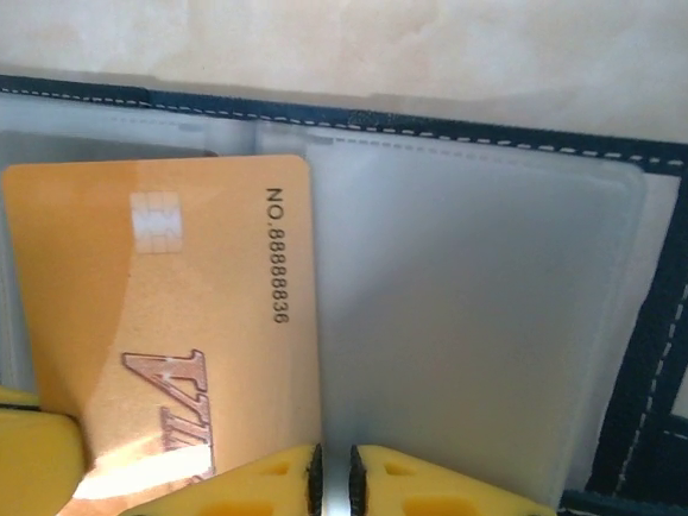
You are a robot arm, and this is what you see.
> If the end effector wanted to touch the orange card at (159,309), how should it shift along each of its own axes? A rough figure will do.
Shift 0.03 m to the left, 0.03 m up and 0.01 m forward.
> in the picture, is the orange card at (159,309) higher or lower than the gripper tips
The orange card at (159,309) is higher in the picture.
